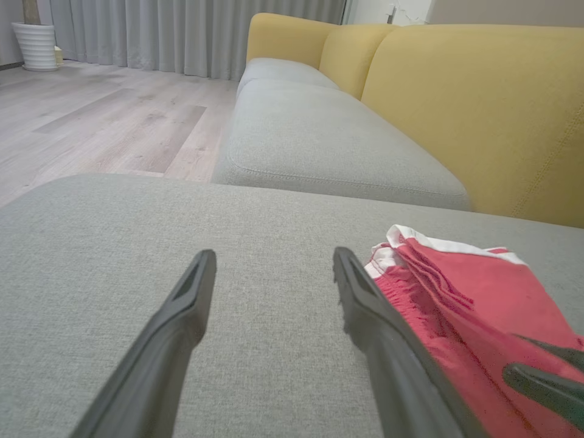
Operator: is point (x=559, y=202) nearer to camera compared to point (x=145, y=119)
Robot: yes
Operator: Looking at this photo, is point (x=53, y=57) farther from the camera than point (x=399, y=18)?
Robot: yes
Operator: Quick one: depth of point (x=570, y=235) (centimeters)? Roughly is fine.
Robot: 46 centimetres
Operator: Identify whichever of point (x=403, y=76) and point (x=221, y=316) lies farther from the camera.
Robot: point (x=403, y=76)
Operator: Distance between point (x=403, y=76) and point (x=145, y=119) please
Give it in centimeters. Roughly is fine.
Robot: 144 centimetres
